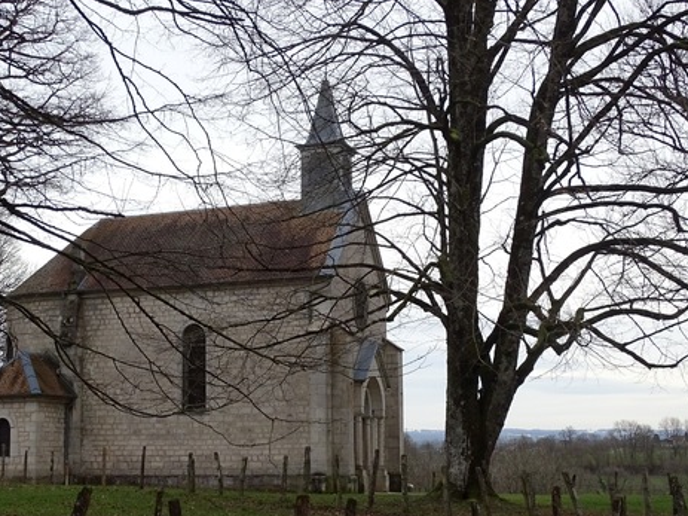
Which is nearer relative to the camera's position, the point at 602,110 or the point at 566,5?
the point at 602,110

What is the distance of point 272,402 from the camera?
27771 millimetres

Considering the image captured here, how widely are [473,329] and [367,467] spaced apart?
1293 cm

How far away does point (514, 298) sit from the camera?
698 inches

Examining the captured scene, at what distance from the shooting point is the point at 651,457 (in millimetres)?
48948

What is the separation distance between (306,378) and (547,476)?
54.2 feet

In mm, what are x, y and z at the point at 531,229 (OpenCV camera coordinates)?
(3287, -490, 18006)

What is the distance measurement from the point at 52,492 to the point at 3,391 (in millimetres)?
8761

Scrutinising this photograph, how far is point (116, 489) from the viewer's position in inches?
829

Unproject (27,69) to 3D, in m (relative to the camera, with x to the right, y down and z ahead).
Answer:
(-2.92, -1.74, 9.22)

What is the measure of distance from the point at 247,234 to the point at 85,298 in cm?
2352

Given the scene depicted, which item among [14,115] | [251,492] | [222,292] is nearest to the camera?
[14,115]

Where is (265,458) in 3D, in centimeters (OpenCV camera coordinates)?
(-216, 552, 2745)

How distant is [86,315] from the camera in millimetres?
29725

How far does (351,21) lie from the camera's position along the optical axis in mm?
10535

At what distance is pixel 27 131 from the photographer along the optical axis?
8.38 m

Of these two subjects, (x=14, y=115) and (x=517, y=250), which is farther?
(x=517, y=250)

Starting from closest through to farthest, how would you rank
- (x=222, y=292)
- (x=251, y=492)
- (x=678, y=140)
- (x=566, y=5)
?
(x=678, y=140) < (x=566, y=5) < (x=251, y=492) < (x=222, y=292)

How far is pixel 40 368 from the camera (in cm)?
2928

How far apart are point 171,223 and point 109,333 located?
18.8m

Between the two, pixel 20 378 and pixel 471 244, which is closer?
pixel 471 244

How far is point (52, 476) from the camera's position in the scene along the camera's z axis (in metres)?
27.8

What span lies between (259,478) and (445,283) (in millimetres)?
12796
